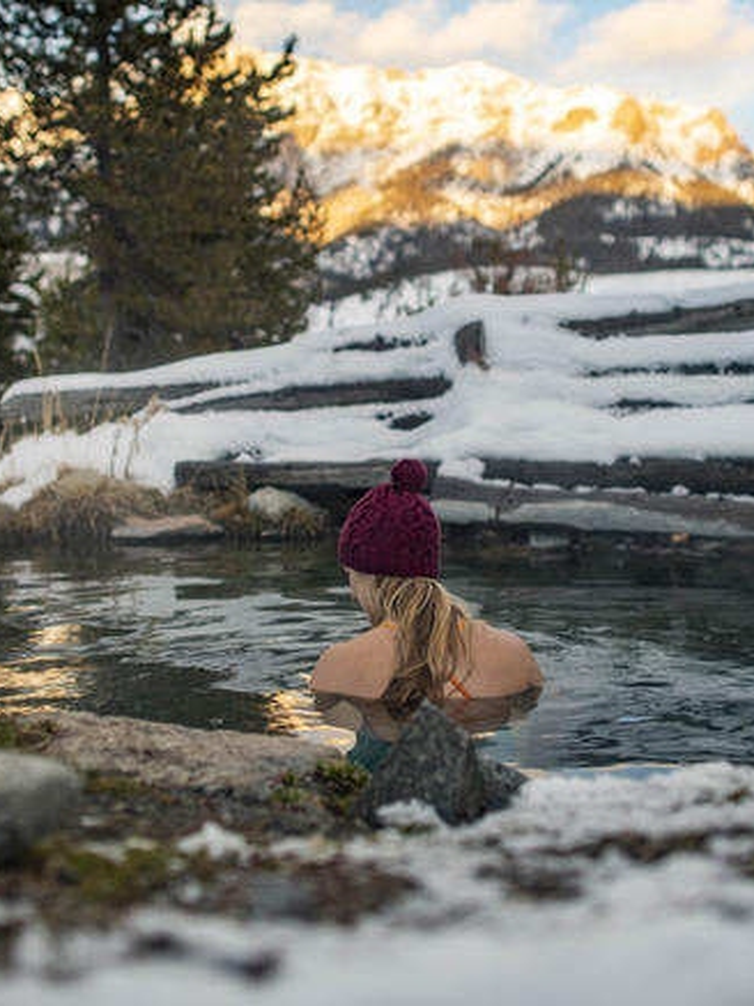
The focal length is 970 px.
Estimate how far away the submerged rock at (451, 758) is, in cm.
215.2
